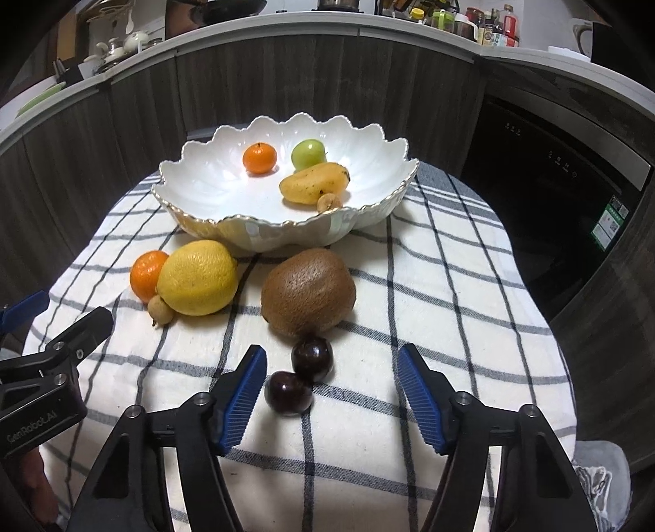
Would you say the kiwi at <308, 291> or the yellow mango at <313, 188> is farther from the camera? the yellow mango
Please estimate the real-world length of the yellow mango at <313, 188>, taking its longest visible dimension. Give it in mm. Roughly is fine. around 73 mm
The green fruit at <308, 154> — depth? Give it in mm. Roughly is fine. around 279 mm
